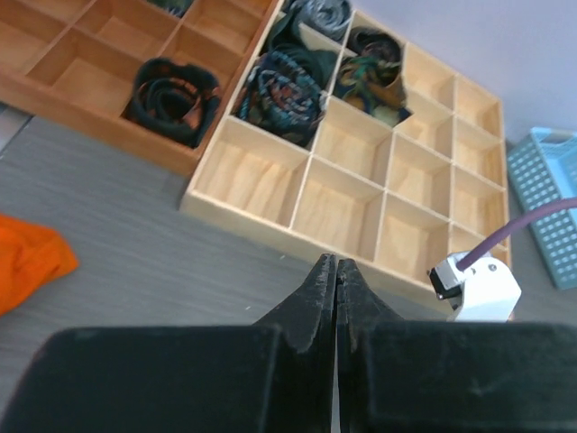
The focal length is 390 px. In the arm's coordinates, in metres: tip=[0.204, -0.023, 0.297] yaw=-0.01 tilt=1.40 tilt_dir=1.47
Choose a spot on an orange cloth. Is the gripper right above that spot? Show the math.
Orange cloth: pixel (16, 254)
Going straight down, the gripper lands at: (202, 365)
Error right in the image ≈ -0.165 m
Error up in the image ≈ 0.068 m
Image right, in the arm's axes = (cos(yaw), sin(yaw)) = (cos(-0.01), sin(-0.01)) = (1.000, -0.010)
Image up, in the arm's axes = (-sin(yaw), cos(yaw)) = (0.010, 1.000)
Move = error right * image right + error up * image up = -0.165 * (1.000, -0.010) + 0.068 * (0.010, 1.000) = (-0.164, 0.070) m
Target = tip + move = (0.204, -0.023) + (-0.164, 0.070) = (0.040, 0.047) m
Length of the move = sqrt((-0.164)^2 + 0.070^2) = 0.178 m
Lined up (within 0.02 m)? 0.178 >= 0.02, so no
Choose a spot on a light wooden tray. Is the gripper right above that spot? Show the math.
Light wooden tray: pixel (388, 198)
Going straight down, the gripper lands at: (202, 365)
Error right in the image ≈ 0.195 m
Error up in the image ≈ 0.218 m
Image right, in the arm's axes = (cos(yaw), sin(yaw)) = (cos(-0.01), sin(-0.01)) = (1.000, -0.010)
Image up, in the arm's axes = (-sin(yaw), cos(yaw)) = (0.010, 1.000)
Move = error right * image right + error up * image up = 0.195 * (1.000, -0.010) + 0.218 * (0.010, 1.000) = (0.197, 0.216) m
Target = tip + move = (0.204, -0.023) + (0.197, 0.216) = (0.401, 0.193) m
Length of the move = sqrt(0.197^2 + 0.216^2) = 0.292 m
Lined up (within 0.02 m)? 0.292 >= 0.02, so no
